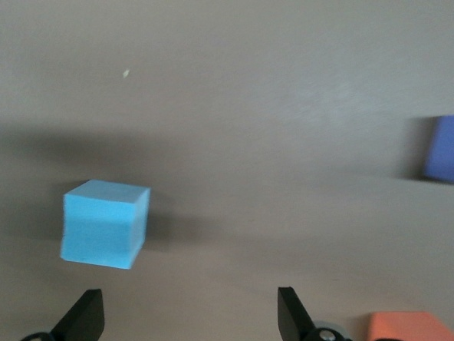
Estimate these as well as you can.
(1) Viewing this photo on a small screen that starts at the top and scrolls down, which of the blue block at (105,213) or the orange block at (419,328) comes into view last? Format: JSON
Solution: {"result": "the orange block"}
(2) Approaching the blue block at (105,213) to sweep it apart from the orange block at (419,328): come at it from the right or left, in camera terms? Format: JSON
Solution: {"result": "right"}
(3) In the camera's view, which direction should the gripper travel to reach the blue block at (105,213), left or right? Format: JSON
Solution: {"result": "left"}
